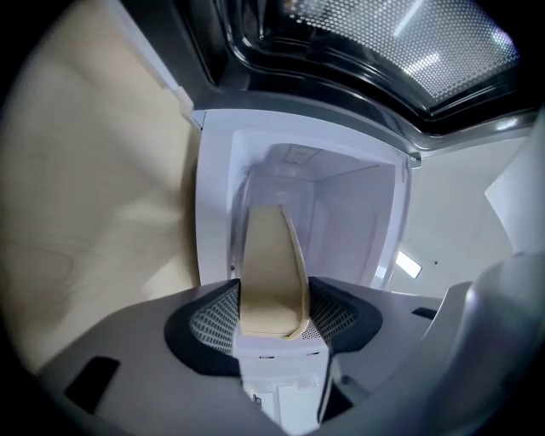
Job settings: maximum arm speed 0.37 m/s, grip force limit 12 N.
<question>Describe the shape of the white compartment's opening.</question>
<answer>It is roughly rectangular, with edges that look curved through the wide-angle lens.</answer>
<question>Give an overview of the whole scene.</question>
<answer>A wide-angle view looks into an open, white box-like compartment, with a gripper holding a beige object in front of it. A dark, glossy panel with a perforated metal mesh is at the top, and a pale wood-like surface is on the left. The right side shows a plain, light background with a bright light.</answer>
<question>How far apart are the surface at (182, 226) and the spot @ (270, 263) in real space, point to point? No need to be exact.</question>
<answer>Approximately 0.09 metres</answer>
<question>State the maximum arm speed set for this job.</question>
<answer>The maximum arm speed is 0.37 m/s.</answer>
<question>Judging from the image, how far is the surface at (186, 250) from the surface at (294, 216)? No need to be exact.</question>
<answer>Approximately 0.32 metres</answer>
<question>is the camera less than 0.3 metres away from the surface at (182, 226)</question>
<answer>Yes</answer>
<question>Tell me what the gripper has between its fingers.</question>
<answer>The gripper is holding a beige, elongated object with smooth sides.</answer>
